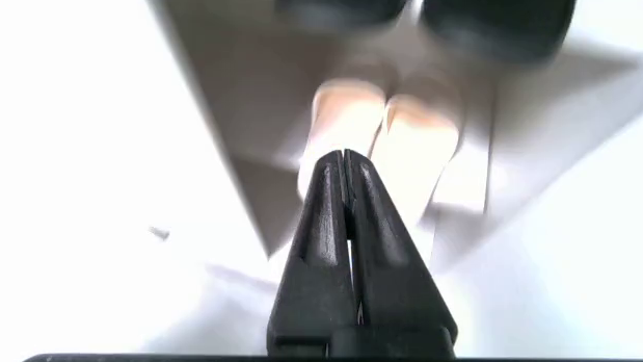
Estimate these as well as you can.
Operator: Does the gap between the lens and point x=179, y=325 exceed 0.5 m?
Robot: Yes.
